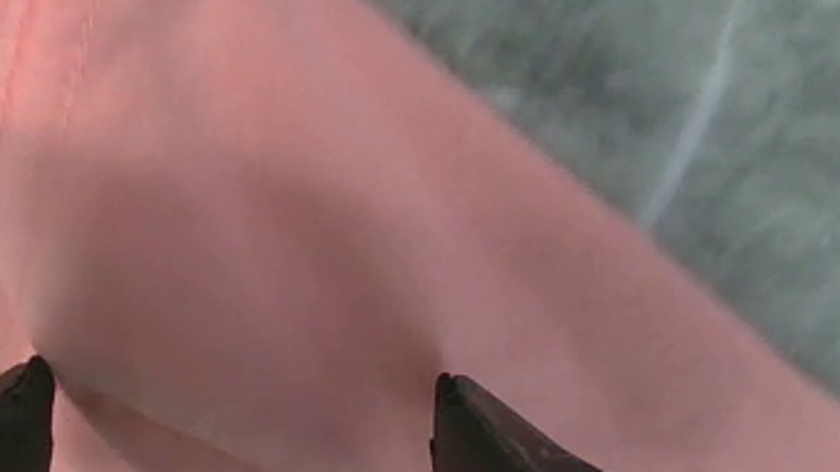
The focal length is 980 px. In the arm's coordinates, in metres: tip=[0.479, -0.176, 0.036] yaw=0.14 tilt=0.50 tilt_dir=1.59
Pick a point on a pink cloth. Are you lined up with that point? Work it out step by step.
Pink cloth: at (48, 103)
Going straight down, the gripper lands at: (239, 347)
Gap right in the picture ≈ -0.029 m
Gap up in the picture ≈ 0.041 m
Picture right, in the arm's axes = (cos(yaw), sin(yaw)) = (cos(0.14), sin(0.14)) = (0.990, 0.140)
Picture up, in the arm's axes = (-sin(yaw), cos(yaw)) = (-0.140, 0.990)
Move = gap right × picture right + gap up × picture up = -0.029 × (0.990, 0.140) + 0.041 × (-0.140, 0.990) = (-0.034, 0.037) m
Goal = tip + move = (0.479, -0.176) + (-0.034, 0.037) = (0.445, -0.139) m
Distance to move = √((-0.034)² + 0.037²) = 0.050 m
Lined up (within 0.02 m)? 0.050 ≥ 0.02, so no
